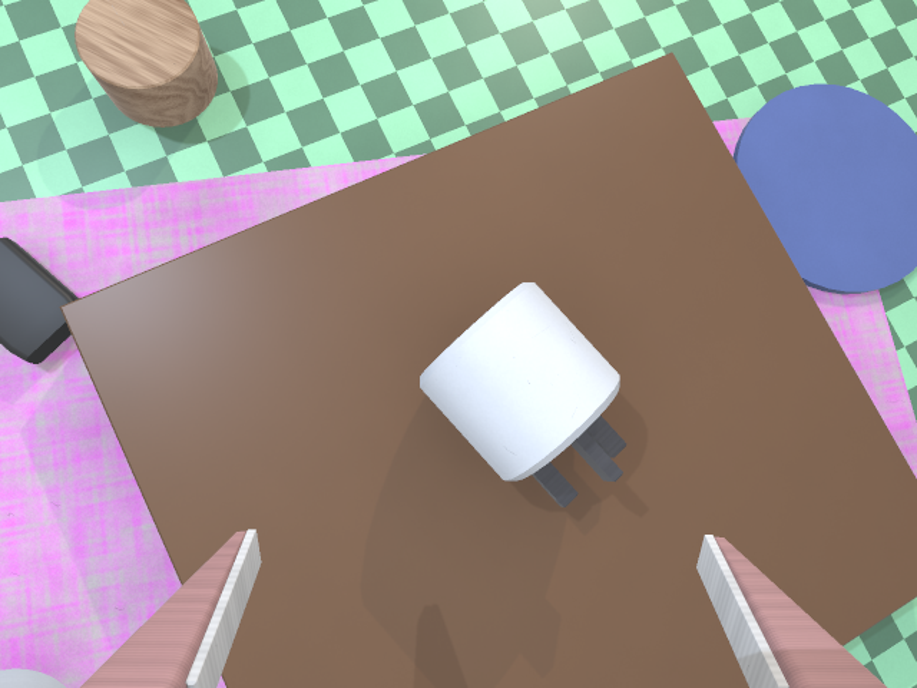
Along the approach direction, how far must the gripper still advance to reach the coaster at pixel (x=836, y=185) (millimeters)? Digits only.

174

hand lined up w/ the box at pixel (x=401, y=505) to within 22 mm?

no

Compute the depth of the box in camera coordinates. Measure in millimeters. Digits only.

204

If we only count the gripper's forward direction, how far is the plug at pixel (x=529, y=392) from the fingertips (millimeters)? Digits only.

50

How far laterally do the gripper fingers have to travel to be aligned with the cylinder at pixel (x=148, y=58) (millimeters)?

left: 109

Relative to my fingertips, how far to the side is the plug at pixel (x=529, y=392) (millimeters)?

right: 15

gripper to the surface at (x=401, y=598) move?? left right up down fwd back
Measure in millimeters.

left: 22, then down: 66, then forward: 47

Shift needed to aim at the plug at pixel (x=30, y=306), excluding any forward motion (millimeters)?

left: 147, then up: 9

